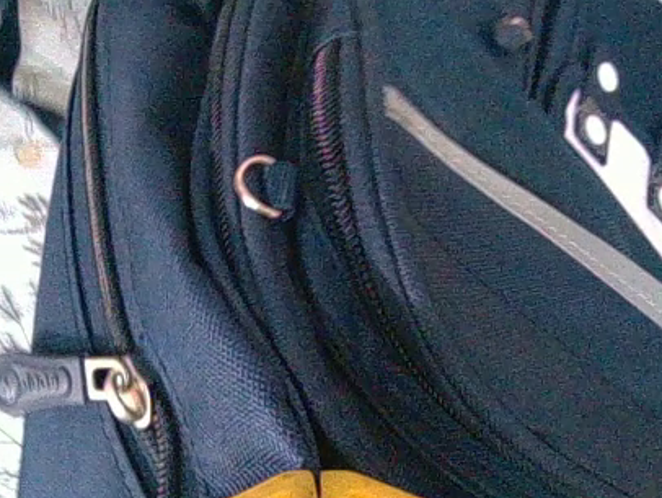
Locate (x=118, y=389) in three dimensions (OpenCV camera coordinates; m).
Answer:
(-0.041, 0.027, 0.122)

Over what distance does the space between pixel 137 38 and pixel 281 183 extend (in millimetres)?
52

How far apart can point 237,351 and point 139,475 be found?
3.6 centimetres

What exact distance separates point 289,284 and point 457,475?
0.166 ft

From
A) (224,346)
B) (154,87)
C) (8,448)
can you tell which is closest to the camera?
(224,346)

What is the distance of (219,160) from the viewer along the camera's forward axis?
0.128 m

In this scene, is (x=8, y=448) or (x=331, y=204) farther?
(x=8, y=448)

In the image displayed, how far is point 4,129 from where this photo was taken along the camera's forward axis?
0.249m

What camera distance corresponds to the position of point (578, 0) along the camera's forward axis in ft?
1.008

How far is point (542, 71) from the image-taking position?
0.290 metres

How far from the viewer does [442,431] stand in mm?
123

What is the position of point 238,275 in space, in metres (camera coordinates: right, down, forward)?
(-0.018, 0.005, 0.120)

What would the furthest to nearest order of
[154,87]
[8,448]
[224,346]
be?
[8,448] → [154,87] → [224,346]

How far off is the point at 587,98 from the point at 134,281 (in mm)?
248

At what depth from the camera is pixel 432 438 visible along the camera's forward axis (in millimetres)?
123

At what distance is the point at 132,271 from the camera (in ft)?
0.409

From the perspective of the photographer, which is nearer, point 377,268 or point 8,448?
point 377,268

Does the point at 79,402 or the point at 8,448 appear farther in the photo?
the point at 8,448

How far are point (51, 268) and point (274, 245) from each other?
0.058 m

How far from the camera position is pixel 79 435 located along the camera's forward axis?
0.130m

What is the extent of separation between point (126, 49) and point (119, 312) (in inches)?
2.32

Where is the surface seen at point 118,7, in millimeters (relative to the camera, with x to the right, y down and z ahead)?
(-50, -56, 147)

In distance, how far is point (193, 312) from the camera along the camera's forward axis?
115 millimetres
